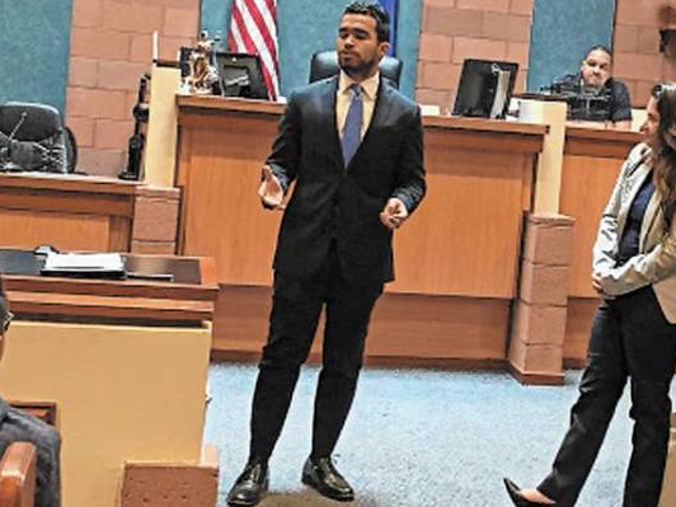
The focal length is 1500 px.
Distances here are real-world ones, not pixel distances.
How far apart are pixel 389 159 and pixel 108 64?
195 inches

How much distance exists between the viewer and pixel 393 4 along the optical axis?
9498 millimetres

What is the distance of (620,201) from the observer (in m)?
4.51

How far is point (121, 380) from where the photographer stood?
9.98ft

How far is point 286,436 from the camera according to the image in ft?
18.3

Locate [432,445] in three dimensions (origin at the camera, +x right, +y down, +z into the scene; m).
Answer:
(0.35, 0.71, 5.59)

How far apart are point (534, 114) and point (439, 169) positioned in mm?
594

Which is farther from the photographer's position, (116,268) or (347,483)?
(347,483)

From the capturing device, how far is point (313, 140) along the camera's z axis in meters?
4.67

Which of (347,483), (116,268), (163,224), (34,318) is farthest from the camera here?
(163,224)

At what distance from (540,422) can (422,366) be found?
1028 mm

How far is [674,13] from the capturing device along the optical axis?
33.0 ft

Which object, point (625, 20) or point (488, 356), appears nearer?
point (488, 356)

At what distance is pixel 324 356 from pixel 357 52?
961 millimetres

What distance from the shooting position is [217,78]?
6740 millimetres

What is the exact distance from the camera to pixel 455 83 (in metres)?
9.77

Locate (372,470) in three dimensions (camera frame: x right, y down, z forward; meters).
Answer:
(0.12, 0.75, 5.18)

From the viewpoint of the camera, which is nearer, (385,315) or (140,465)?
(140,465)

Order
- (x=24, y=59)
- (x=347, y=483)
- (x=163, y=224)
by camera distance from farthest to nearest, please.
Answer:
(x=24, y=59)
(x=163, y=224)
(x=347, y=483)

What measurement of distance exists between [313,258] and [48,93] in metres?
5.07

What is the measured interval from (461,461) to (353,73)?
1.54 meters

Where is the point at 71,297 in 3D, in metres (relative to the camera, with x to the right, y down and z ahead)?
(-0.55, 0.09, 3.08)

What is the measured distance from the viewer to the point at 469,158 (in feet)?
22.3
